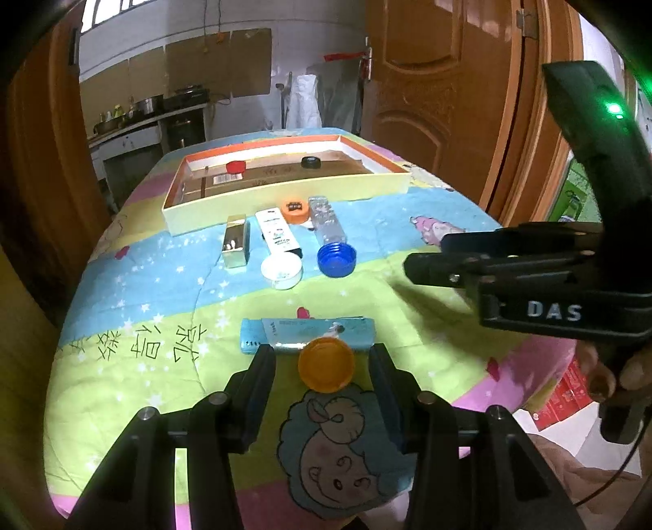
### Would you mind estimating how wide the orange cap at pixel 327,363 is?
30mm

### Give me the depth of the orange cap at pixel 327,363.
128mm

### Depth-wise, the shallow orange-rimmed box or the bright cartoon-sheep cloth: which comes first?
The bright cartoon-sheep cloth

